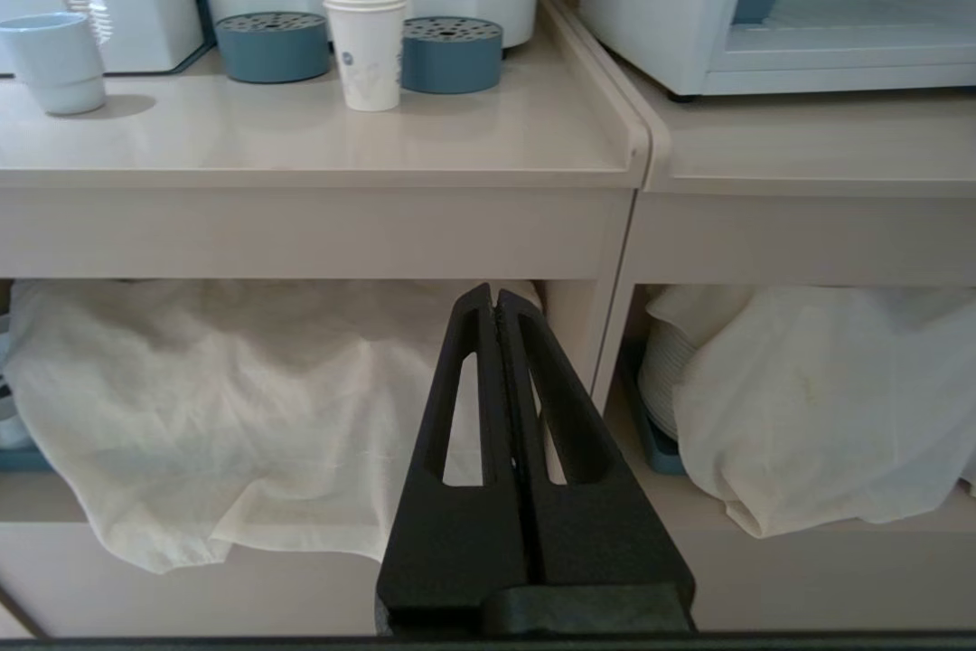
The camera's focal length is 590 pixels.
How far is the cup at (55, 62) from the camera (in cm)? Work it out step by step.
Physical size ≈ 7.3 cm
Opposite edges: (16, 76), (97, 48)
Size in pixels = √((97 - 16)² + (76 - 48)²) = 86 px
Distance from the camera = focal length × physical size / size in pixels = 590 × 7.3 / 86 = 50.1 cm
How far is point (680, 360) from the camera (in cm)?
77.0
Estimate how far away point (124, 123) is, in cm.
53.4
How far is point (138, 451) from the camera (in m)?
0.778
